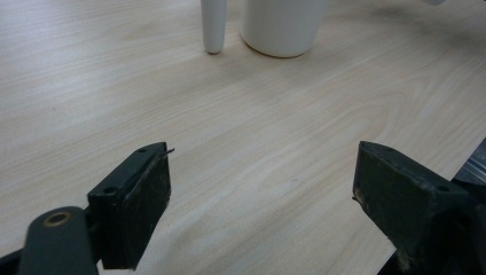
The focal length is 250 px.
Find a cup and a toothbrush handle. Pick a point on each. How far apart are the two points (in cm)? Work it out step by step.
Cup: pixel (283, 26), depth ≈ 19.7 cm
Toothbrush handle: pixel (213, 26), depth ≈ 19.2 cm
Difference in the image plane ≈ 5.5 cm
Depth difference = 19.7 − 19.2 = 0.5 cm
Distance = √(difference in the image plane² + depth difference²) = √(5.5² + 0.5²) = 5.5 cm
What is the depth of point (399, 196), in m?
0.07
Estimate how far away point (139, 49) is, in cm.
20.4
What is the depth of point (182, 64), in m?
0.20
